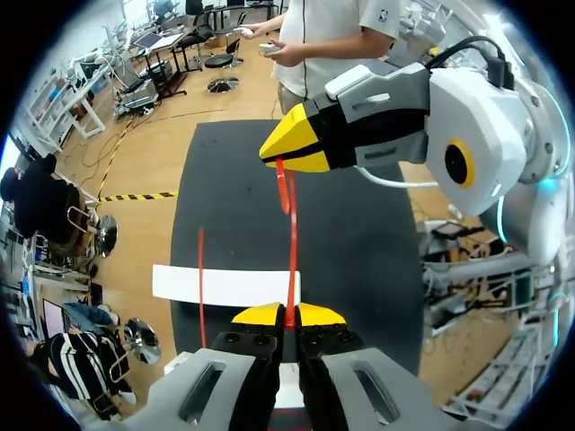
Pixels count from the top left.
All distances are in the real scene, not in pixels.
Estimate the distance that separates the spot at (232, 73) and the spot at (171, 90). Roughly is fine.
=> ~0.8 metres
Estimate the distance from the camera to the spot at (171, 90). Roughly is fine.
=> ~1.6 metres
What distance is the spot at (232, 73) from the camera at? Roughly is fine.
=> ~1.8 metres
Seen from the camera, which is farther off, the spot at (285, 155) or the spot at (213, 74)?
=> the spot at (213, 74)
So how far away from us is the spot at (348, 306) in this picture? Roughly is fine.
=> ~0.4 metres
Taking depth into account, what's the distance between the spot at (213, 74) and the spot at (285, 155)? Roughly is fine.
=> ~2.7 metres
